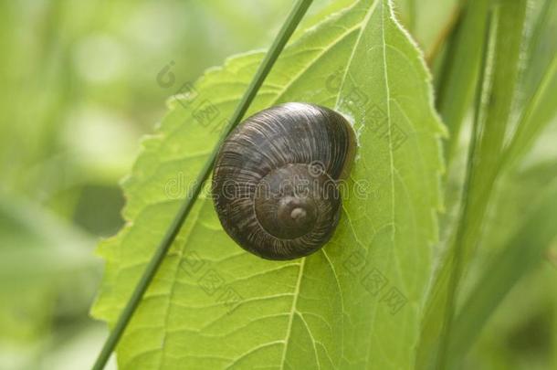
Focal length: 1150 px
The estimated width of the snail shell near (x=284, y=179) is 20 mm.
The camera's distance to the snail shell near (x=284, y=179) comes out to 174 mm.
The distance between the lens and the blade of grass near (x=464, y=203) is 163 mm.
